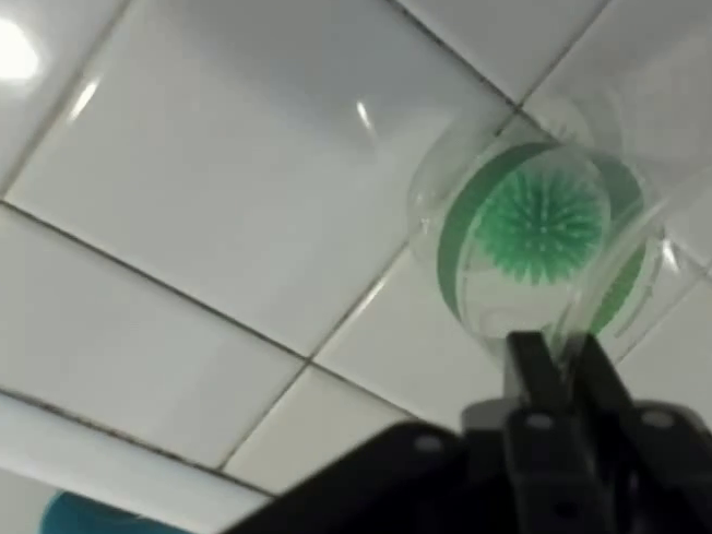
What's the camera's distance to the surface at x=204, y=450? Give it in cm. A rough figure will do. It's roughly 29 centimetres from the lens.
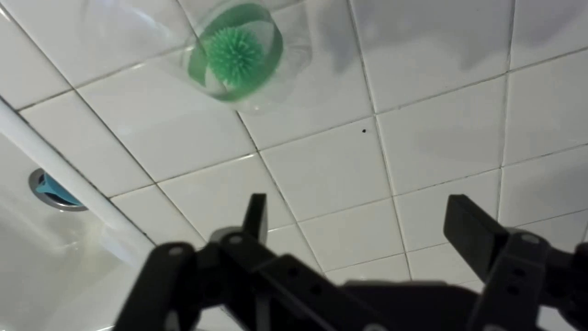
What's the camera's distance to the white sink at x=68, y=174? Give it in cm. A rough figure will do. It's roughly 32 centimetres from the lens.
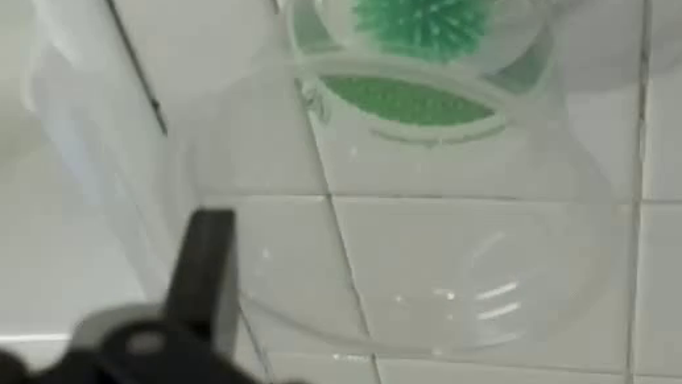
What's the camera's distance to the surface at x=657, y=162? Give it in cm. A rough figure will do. It's roughly 32 centimetres from the lens.
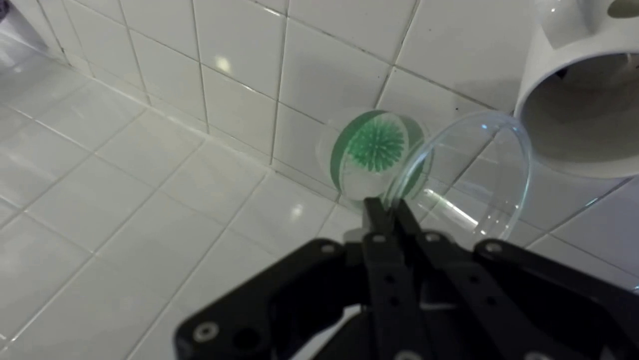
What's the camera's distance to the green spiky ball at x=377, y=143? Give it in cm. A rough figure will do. It's roughly 19 centimetres from the lens.
